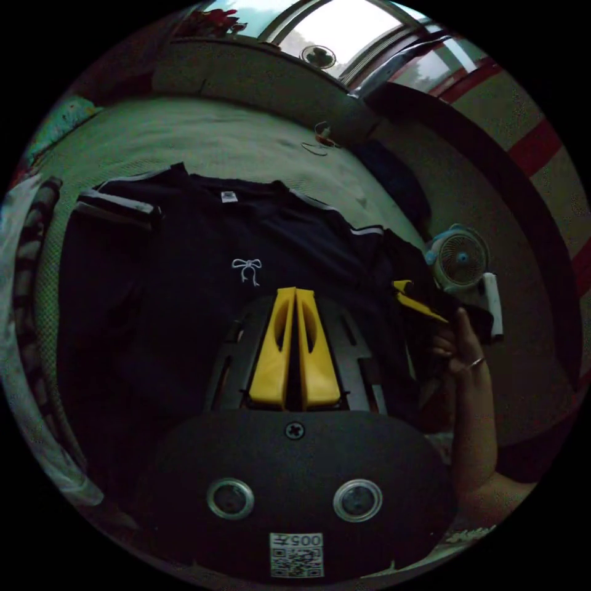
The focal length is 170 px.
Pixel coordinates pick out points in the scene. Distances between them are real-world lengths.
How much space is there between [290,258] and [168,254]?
0.183 metres

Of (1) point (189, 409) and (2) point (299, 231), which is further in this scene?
(2) point (299, 231)

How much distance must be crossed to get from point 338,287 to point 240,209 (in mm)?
221

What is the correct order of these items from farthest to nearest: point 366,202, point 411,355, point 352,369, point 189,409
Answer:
point 366,202
point 411,355
point 189,409
point 352,369

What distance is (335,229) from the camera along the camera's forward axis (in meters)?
0.348

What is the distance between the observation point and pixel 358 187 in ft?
2.159

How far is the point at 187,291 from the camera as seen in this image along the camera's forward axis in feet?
0.596

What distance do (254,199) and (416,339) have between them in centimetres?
47.7

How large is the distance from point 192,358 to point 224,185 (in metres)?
0.285

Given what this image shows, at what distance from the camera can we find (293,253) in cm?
28.5

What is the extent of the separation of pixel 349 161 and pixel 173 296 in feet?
3.988

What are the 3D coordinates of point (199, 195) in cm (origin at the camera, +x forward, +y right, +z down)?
(22.2, -15.8, -17.0)

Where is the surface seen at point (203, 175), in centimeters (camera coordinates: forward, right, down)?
(25.5, -18.5, -24.6)

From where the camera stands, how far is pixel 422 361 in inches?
13.90

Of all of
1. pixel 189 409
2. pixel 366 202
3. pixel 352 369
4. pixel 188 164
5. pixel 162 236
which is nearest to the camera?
pixel 352 369

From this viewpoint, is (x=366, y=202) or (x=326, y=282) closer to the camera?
(x=326, y=282)

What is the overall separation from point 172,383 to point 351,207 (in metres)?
0.608

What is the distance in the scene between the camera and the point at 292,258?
0.279 metres

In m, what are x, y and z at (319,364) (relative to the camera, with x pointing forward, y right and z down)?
(0.074, 0.010, 0.029)

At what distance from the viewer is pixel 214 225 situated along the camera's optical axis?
22.9 cm

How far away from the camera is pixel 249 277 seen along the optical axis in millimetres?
230

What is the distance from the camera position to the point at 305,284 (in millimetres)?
271
